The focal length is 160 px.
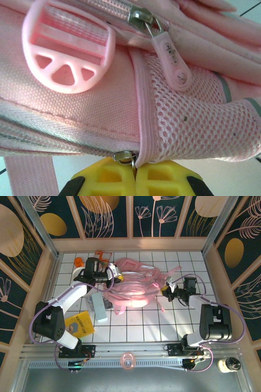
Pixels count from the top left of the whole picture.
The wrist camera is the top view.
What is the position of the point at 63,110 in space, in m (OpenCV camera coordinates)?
(-0.026, 0.004, 0.063)

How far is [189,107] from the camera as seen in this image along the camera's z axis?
7.7 centimetres

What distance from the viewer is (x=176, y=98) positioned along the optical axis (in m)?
0.08

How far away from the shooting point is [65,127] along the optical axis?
0.06m

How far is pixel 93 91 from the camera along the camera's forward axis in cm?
6.8

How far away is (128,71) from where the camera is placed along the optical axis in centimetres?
7.8

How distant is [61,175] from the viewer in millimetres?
181

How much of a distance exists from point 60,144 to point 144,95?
0.136 feet

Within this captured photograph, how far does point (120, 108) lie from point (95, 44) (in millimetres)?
29

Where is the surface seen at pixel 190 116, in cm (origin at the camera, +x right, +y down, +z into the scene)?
(2.8, 0.8, 7.5)

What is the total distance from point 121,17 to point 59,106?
0.160 feet

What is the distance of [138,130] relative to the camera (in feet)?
0.23

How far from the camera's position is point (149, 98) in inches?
2.94
